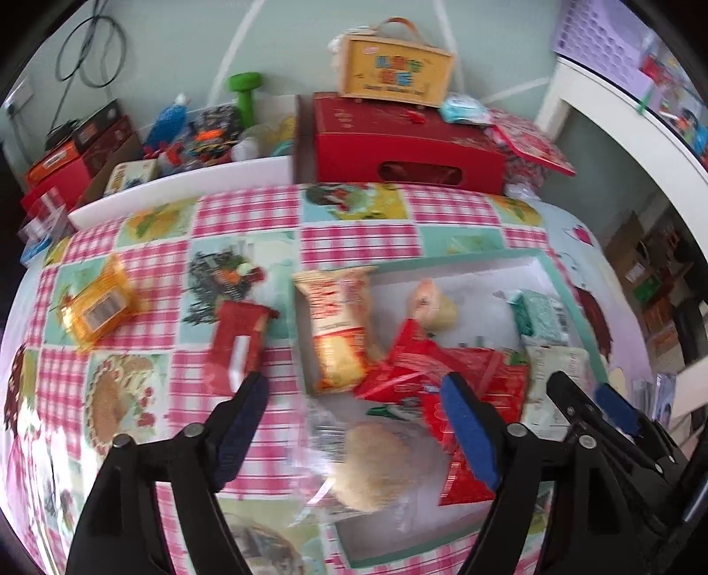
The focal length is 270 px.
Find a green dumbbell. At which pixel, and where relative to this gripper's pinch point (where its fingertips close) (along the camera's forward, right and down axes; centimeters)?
(246, 97), offset (26.7, -21.4, -44.8)

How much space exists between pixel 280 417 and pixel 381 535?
0.123m

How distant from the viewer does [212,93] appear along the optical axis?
39.7 centimetres

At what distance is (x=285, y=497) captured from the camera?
0.523ft

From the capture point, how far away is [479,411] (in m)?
0.084

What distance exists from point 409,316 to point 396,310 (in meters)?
0.014

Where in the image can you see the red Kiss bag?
(416,363)

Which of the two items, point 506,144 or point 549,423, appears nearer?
point 549,423

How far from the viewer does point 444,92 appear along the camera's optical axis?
15.35 inches

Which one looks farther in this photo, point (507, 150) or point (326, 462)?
point (507, 150)

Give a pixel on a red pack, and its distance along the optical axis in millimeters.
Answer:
(239, 336), 196 millimeters

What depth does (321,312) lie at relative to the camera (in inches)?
7.56

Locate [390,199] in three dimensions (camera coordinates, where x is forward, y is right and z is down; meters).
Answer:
(0.300, 0.044, -0.123)

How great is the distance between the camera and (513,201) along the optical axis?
34.0 centimetres

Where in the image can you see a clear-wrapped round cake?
(376, 465)

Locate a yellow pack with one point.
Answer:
[98,305]

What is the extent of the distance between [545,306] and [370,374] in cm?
19.3

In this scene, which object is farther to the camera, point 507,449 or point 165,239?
point 165,239

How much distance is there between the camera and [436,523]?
152 mm

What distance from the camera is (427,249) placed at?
27.9 cm

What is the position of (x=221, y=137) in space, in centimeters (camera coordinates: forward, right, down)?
(40.9, -25.6, -32.4)

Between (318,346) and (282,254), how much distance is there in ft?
0.375
